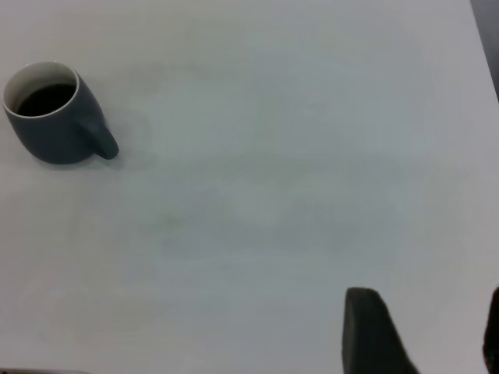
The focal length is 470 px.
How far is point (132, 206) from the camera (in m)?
0.53
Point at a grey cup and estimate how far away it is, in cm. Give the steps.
Pixel: (54, 121)
Edge pixels: (30, 64), (78, 161)
Size in pixels = sqrt((78 - 30)**2 + (161 - 64)**2) = 108 px
True size ~ 11.5 cm
Distance = focal length * true size / size in pixels = 470 * 11.5 / 108 = 50.0 cm
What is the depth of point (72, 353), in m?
0.45
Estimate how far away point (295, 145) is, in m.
0.57
